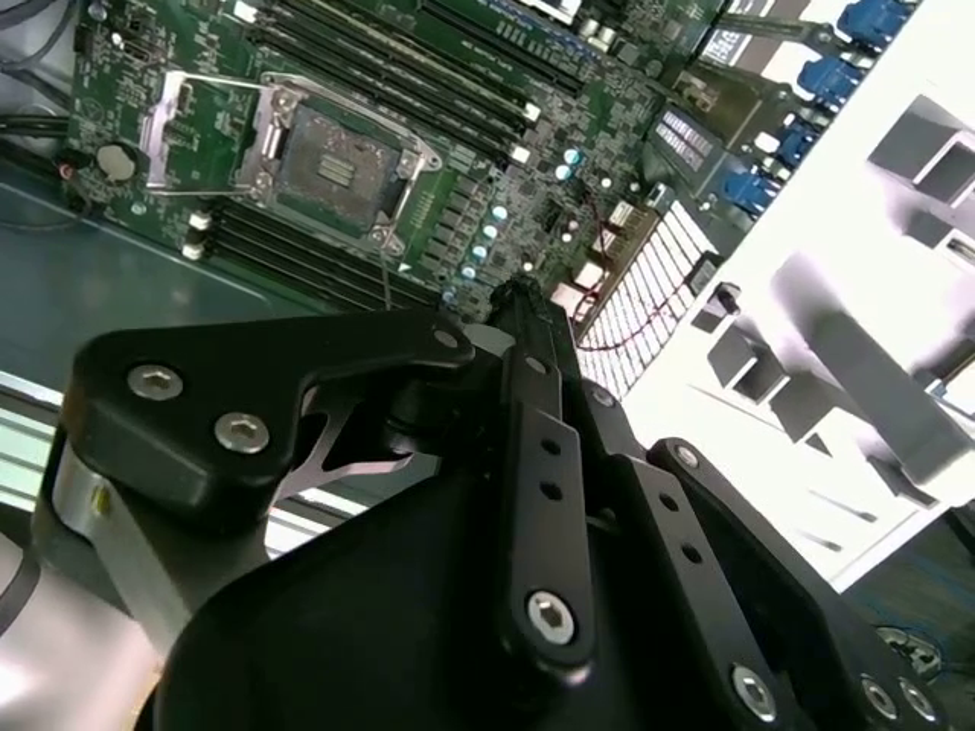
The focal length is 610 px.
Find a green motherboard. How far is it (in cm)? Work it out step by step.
Position in the image: (451, 145)
Edges: (78, 159), (642, 159)
Size in the image = 642 − 78 = 564 px
Physical size ≈ 31.5 cm
Distance = focal length × physical size ÷ size in the image = 610 × 31.5 ÷ 564 = 34.1 cm
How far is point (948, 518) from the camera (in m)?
1.12
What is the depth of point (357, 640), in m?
0.06
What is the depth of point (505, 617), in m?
0.06
